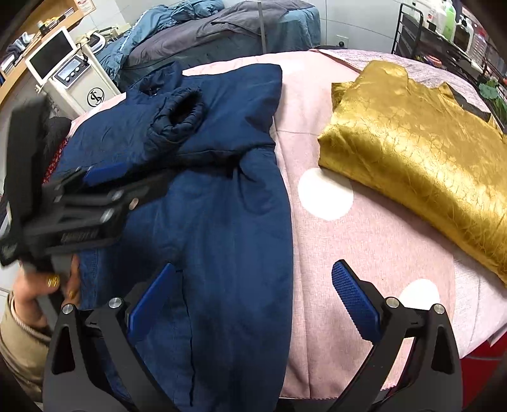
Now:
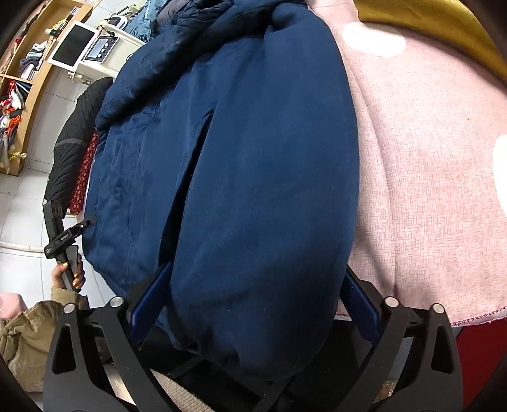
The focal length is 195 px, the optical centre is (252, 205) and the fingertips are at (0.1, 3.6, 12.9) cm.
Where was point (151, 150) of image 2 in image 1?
[114, 260]
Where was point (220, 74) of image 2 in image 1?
[186, 213]
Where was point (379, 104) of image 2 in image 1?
[311, 275]
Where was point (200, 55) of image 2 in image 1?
[162, 169]
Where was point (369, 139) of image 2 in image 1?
[298, 301]
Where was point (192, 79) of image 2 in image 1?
[155, 203]
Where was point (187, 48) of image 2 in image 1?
[152, 163]
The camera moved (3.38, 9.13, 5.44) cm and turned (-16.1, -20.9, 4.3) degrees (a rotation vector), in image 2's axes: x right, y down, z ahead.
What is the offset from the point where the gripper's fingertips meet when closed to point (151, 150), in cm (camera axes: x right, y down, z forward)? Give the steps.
In image 1: (114, 260)
Lens distortion: too large to triangulate
Depth by eye ≈ 21.2 cm
Right of the camera ≈ -12.5 cm
Down from the camera ≈ -6.8 cm
Offset = (right, down, depth) - fingertips = (-12.5, -6.8, 21.2) - (0.1, 3.6, 12.9) = (-12.6, -10.4, 8.3) cm
Between the fingers? no
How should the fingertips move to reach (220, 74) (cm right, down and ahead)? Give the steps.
In image 1: (186, 213)
Lens distortion: too large to triangulate
Depth by eye ≈ 15.8 cm
Right of the camera ≈ -3.2 cm
Down from the camera ≈ -12.9 cm
Offset = (right, down, depth) - fingertips = (-3.2, -12.9, 15.8) - (0.1, 3.6, 12.9) = (-3.3, -16.5, 2.9) cm
Between the fingers? no
